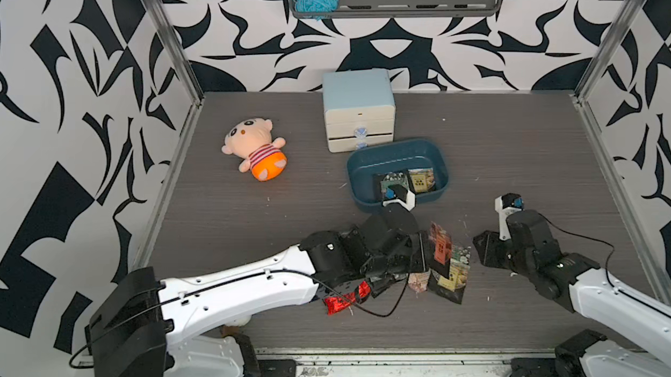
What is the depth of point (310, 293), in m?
0.513
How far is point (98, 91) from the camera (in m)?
0.836
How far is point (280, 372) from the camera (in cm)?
75.9
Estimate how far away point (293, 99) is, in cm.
123.3
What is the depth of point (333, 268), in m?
0.533
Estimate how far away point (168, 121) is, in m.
1.129
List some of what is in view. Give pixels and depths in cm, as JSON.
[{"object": "white blue drawer cabinet", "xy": [360, 105], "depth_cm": 98.6}, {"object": "pink plush doll", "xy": [252, 140], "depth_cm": 102.0}]
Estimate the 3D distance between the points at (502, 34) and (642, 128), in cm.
41.8
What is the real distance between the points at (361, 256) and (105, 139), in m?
0.651
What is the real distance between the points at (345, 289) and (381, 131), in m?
0.555
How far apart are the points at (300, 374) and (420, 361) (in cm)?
23.0
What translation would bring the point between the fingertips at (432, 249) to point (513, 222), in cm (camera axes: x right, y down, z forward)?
13.0, -6.4, -5.7
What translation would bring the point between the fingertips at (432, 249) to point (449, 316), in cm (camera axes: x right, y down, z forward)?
4.9, 16.0, 8.4
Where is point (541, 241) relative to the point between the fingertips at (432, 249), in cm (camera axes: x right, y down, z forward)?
16.8, -3.5, -7.7
